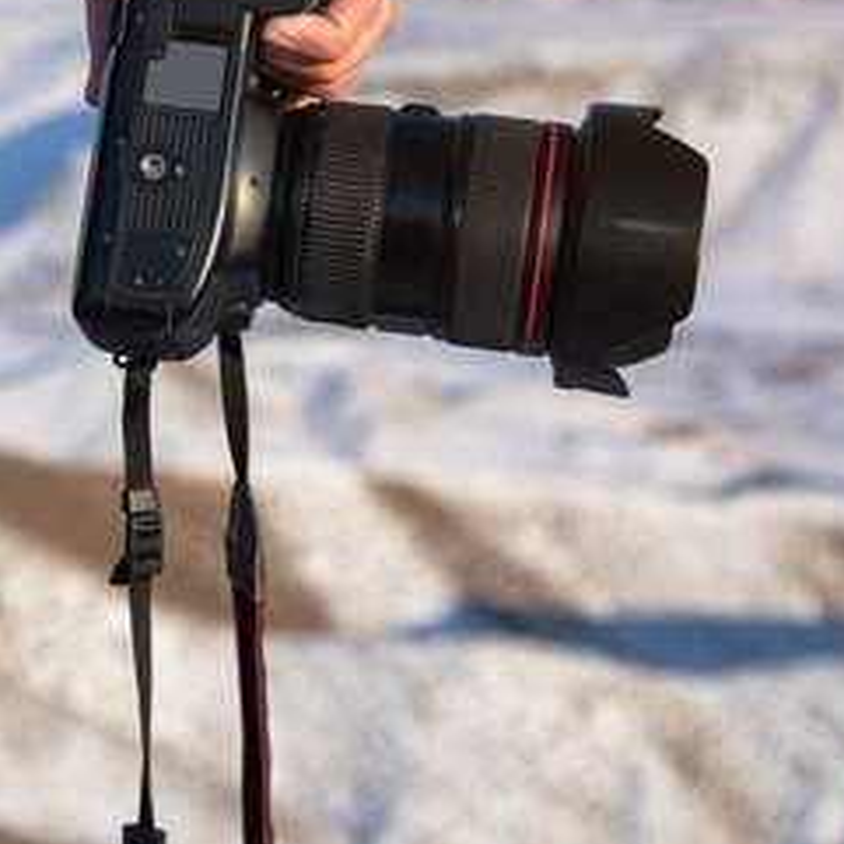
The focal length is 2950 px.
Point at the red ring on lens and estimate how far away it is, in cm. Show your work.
Location: (541, 239)
Opposite edges: (527, 348), (555, 124)
Apparent size = sqrt((555 - 527)**2 + (348 - 124)**2) = 226 px
True size ~ 8.5 cm
Depth = focal length * true size / apparent size = 2950 * 8.5 / 226 = 111.0 cm
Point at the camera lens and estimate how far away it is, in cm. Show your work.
Location: (492, 229)
Opposite edges: (274, 208), (695, 253)
Apparent size = sqrt((695 - 274)**2 + (253 - 208)**2) = 423 px
True size ~ 15.9 cm
Depth = focal length * true size / apparent size = 2950 * 15.9 / 423 = 110.9 cm
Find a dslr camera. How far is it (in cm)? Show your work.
Location: (358, 194)
Opposite edges: (99, 117), (688, 285)
Apparent size = sqrt((688 - 99)**2 + (285 - 117)**2) = 612 px
True size ~ 22.8 cm
Depth = focal length * true size / apparent size = 2950 * 22.8 / 612 = 109.9 cm
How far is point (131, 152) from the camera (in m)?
1.074
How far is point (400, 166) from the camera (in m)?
1.122
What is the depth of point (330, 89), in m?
1.113
